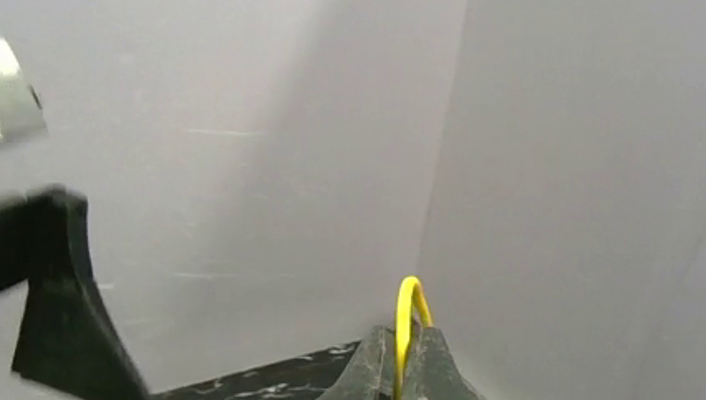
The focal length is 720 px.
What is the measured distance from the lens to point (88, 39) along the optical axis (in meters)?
0.74

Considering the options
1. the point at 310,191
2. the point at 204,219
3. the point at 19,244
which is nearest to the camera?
the point at 19,244

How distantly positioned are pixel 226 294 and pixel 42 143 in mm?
299

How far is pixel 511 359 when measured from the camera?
3.136ft

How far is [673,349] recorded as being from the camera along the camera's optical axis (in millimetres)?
736

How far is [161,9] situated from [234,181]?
21.8 centimetres

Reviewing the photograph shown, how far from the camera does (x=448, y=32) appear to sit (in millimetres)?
955

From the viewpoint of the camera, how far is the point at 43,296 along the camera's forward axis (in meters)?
0.38

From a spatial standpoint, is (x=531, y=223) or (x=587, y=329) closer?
(x=587, y=329)

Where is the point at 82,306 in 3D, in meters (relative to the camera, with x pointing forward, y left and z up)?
(0.381, 0.137, -0.055)

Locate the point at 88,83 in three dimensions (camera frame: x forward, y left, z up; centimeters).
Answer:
(76.2, 26.0, 11.3)

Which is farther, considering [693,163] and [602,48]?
[602,48]

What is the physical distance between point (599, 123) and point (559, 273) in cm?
19.2

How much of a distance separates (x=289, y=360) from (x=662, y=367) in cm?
49.9

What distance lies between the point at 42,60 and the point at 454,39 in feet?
1.63

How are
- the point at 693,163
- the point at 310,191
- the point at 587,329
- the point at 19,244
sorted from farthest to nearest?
the point at 310,191, the point at 587,329, the point at 693,163, the point at 19,244

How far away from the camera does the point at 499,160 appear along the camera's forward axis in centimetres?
94.3

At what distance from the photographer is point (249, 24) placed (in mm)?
817

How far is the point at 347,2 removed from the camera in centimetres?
86.4

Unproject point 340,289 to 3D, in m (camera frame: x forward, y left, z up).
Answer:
(1.057, 0.015, -0.132)

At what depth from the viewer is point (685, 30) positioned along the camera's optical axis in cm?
69.8

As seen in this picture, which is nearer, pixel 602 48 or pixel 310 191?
pixel 602 48

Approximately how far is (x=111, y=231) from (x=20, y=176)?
0.375 feet
